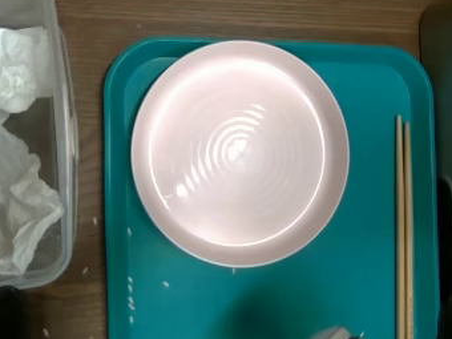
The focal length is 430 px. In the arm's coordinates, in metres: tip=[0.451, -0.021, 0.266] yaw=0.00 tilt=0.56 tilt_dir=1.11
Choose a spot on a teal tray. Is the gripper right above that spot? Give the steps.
Teal tray: pixel (210, 335)
Going straight down, the gripper lands at: (143, 212)
Offset right in the image ≈ 0.058 m
Offset up in the image ≈ -0.106 m
Image right, in the arm's axes = (cos(yaw), sin(yaw)) = (cos(0.00), sin(0.00)) = (1.000, 0.000)
Image up, in the arm's axes = (-sin(yaw), cos(yaw)) = (0.000, 1.000)
Move = offset right × image right + offset up × image up = 0.058 × (1.000, 0.000) + (-0.106) × (0.000, 1.000) = (0.058, -0.106) m
Goal = tip + move = (0.451, -0.021) + (0.058, -0.106) = (0.509, -0.127) m
Distance to move = √(0.058² + (-0.106)²) = 0.121 m
Lined up (within 0.02 m)? 0.121 ≥ 0.02, so no
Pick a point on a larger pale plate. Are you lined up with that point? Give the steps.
Larger pale plate: pixel (239, 134)
Going straight down, the gripper lands at: (143, 212)
Offset right in the image ≈ 0.081 m
Offset up in the image ≈ 0.066 m
Image right, in the arm's axes = (cos(yaw), sin(yaw)) = (cos(0.00), sin(0.00)) = (1.000, 0.000)
Image up, in the arm's axes = (-sin(yaw), cos(yaw)) = (0.000, 1.000)
Move = offset right × image right + offset up × image up = 0.081 × (1.000, 0.000) + 0.066 × (0.000, 1.000) = (0.081, 0.066) m
Goal = tip + move = (0.451, -0.021) + (0.081, 0.066) = (0.532, 0.045) m
Distance to move = √(0.081² + 0.066²) = 0.104 m
Lined up (within 0.02 m)? 0.104 ≥ 0.02, so no
